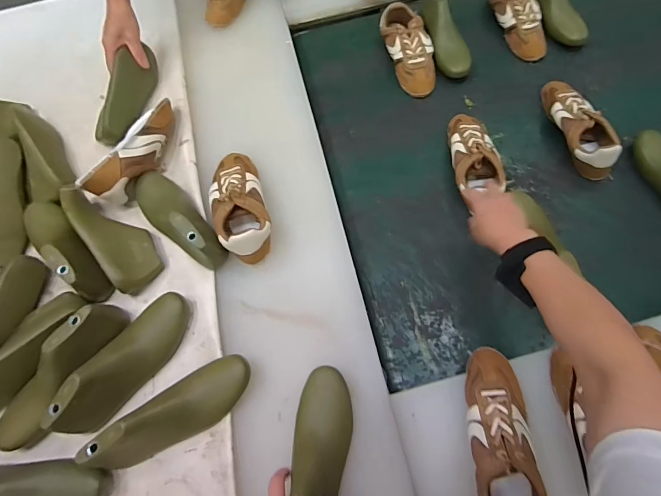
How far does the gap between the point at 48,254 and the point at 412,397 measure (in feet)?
1.979

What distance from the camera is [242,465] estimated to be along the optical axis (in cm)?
55.4

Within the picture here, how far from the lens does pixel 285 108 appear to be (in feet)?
2.638

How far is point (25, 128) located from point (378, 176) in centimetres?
67.4

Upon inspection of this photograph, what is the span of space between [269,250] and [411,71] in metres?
0.490

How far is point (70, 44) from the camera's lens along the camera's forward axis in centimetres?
105.2

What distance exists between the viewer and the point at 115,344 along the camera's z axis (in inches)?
23.47

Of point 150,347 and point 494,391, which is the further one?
point 150,347

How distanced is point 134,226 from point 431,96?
63.6 centimetres

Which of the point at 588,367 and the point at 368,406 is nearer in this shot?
the point at 588,367

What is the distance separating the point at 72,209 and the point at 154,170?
0.148 m

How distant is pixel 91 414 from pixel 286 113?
1.992 feet

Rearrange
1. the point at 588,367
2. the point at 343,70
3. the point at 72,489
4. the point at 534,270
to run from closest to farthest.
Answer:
the point at 588,367 → the point at 534,270 → the point at 72,489 → the point at 343,70

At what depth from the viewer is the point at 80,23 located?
3.455 feet

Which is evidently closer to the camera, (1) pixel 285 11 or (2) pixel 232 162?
(2) pixel 232 162

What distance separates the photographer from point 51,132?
2.754ft

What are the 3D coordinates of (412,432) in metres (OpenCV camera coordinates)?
(0.119, 0.263, 0.536)

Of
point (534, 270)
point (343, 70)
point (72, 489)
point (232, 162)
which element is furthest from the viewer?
point (343, 70)

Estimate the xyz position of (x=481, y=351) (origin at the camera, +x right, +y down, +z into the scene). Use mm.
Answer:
(222, 150, 535)

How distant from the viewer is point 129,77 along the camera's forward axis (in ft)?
2.727

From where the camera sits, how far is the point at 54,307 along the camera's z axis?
2.216 ft

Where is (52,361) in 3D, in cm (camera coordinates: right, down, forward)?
(-38.6, 16.0, 58.8)

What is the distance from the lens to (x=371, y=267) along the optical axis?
0.685m
